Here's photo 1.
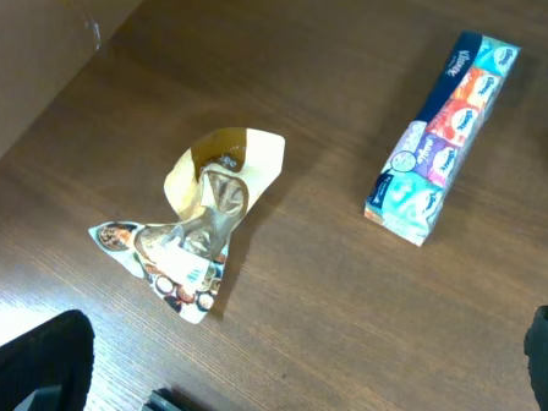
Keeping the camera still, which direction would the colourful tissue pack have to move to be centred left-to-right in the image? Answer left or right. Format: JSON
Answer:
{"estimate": "left"}
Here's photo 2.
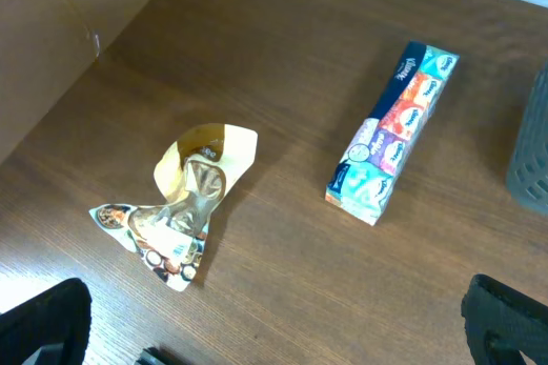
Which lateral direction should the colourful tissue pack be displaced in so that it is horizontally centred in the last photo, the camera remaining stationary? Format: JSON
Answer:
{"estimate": "left"}
